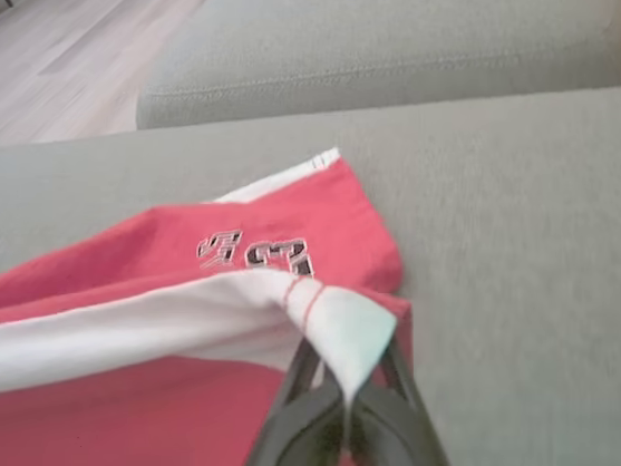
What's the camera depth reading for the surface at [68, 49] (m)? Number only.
2.022
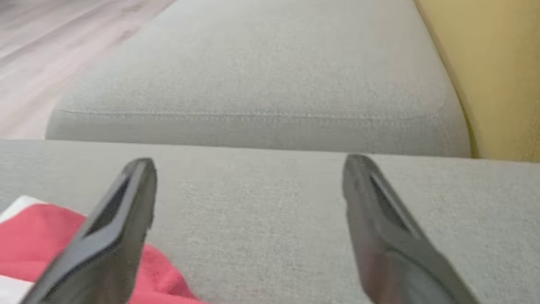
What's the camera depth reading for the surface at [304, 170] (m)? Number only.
0.381
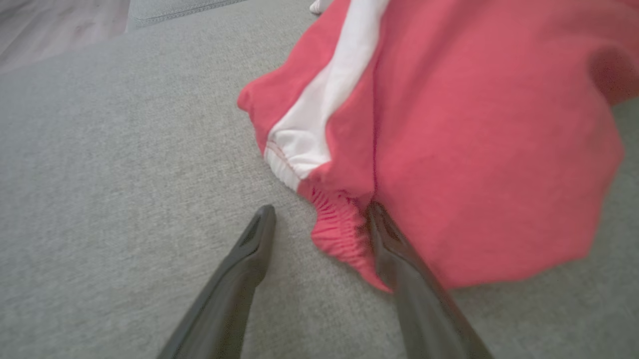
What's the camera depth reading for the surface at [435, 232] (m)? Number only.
0.080
